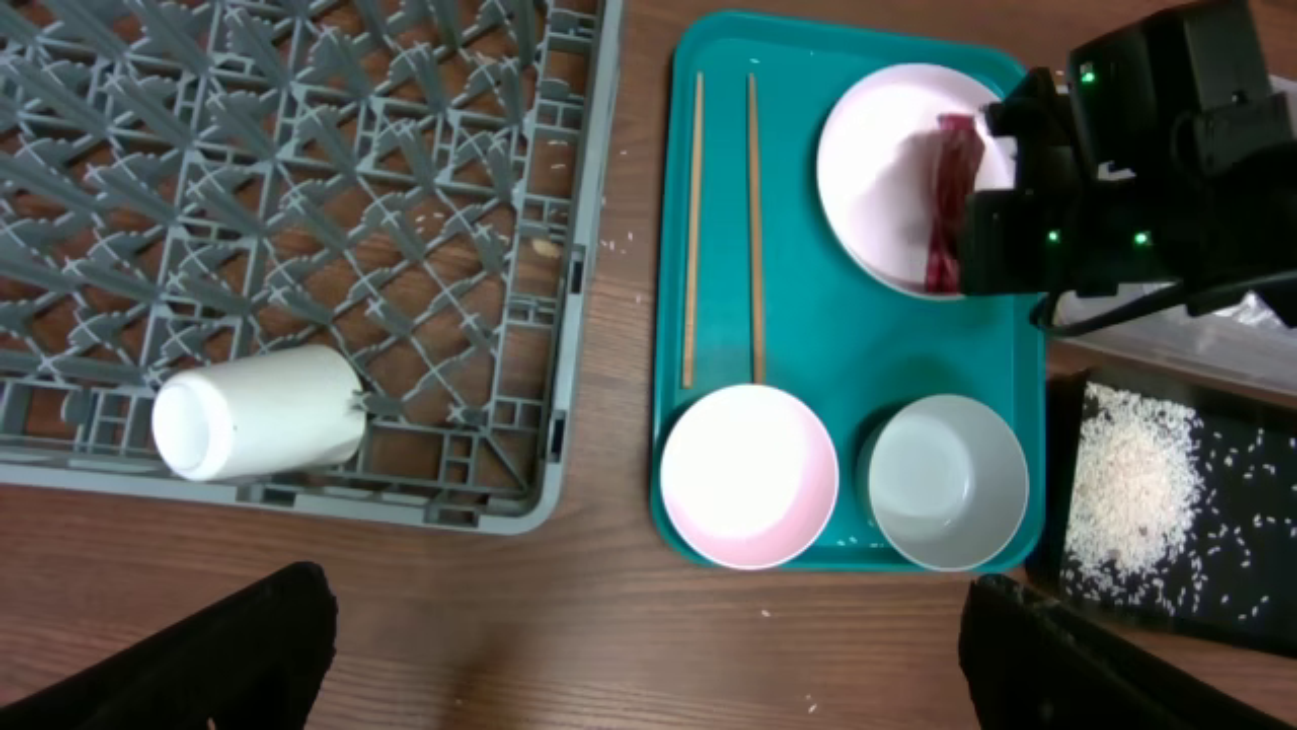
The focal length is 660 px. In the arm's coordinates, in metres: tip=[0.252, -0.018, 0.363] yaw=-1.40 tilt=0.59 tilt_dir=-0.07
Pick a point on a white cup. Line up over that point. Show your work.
White cup: at (258, 414)
Where the gripper would land: (565, 484)
Offset right in the picture ≈ -0.160 m
Offset up in the picture ≈ 0.035 m
Picture right, in the arm's axes = (cos(yaw), sin(yaw)) = (cos(-1.40), sin(-1.40)) = (0.170, -0.985)
Picture up, in the arm's axes = (-sin(yaw), cos(yaw)) = (0.985, 0.170)
Move = offset right × picture right + offset up × picture up = -0.160 × (0.170, -0.985) + 0.035 × (0.985, 0.170) = (0.007, 0.164) m
New position = tip + move = (0.252, -0.018) + (0.007, 0.164) = (0.259, 0.146) m
Length of the move = √(0.007² + 0.164²) = 0.164 m
Lined up to begin with (within 0.02 m)? 0.164 ≥ 0.02, so no
